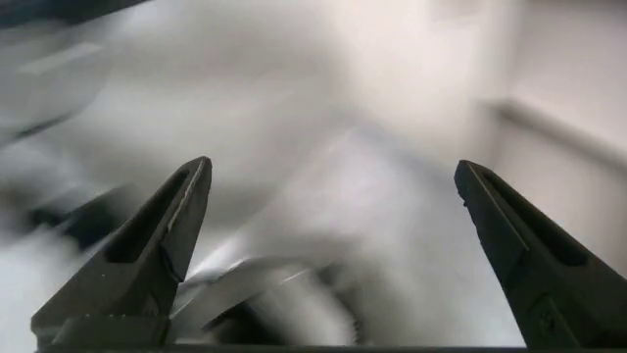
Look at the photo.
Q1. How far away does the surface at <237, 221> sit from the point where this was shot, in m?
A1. 1.015 m

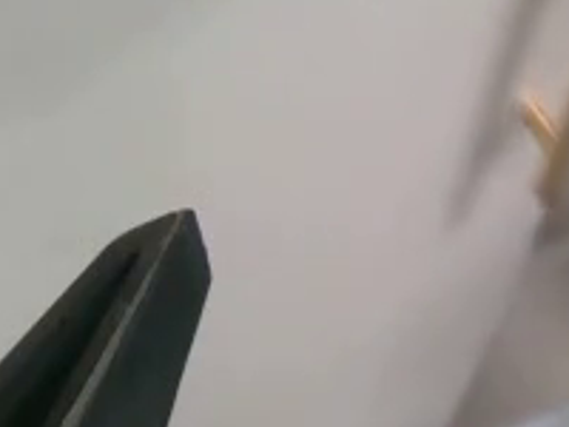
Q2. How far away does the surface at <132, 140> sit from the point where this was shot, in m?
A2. 0.321 m

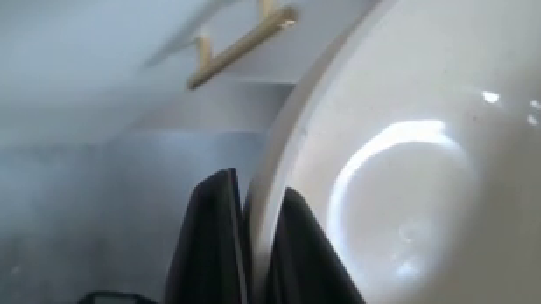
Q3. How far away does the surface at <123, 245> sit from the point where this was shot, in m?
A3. 0.981 m

